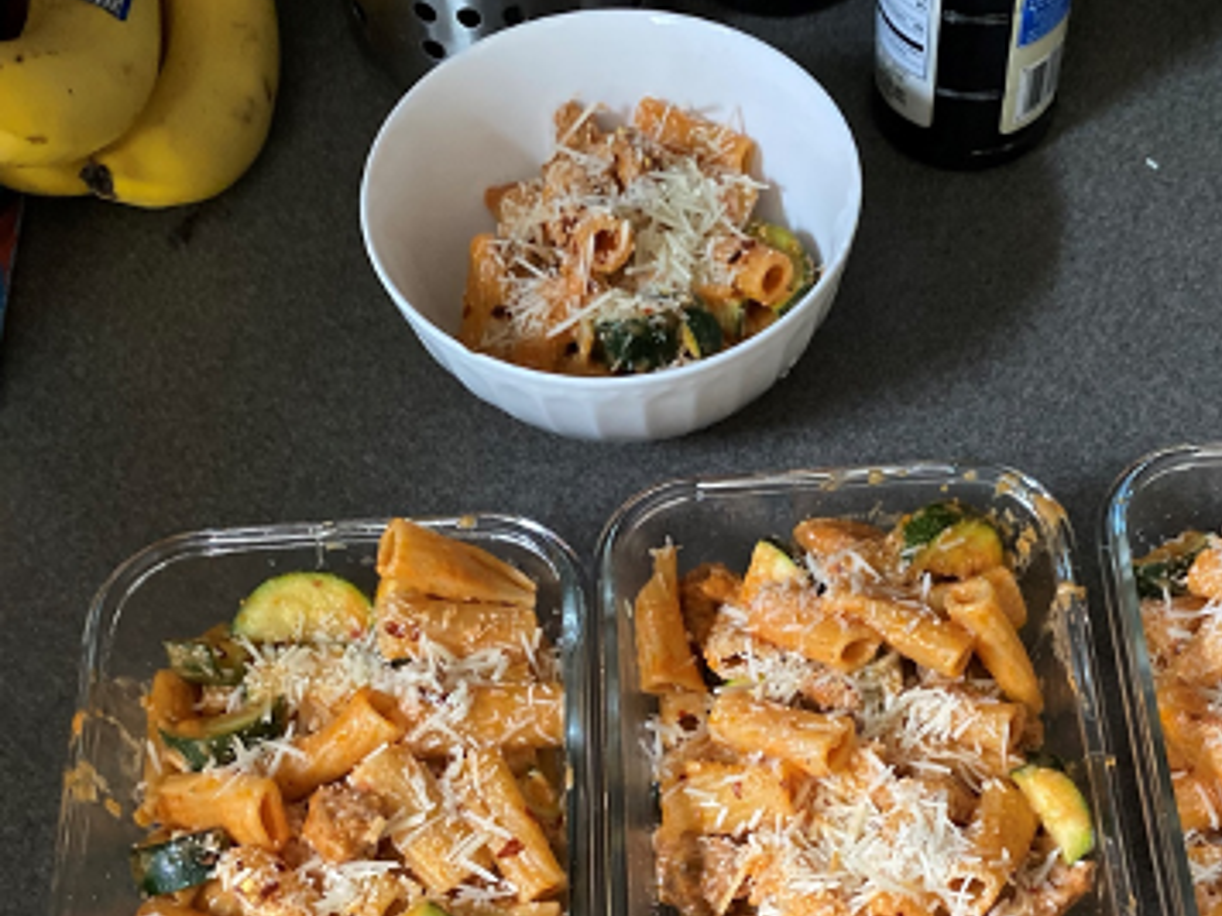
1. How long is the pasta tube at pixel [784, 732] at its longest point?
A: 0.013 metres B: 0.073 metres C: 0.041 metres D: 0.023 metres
C
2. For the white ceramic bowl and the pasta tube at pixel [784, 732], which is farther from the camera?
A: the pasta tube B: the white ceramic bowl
B
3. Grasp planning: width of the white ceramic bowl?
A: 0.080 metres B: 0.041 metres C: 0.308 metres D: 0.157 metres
D
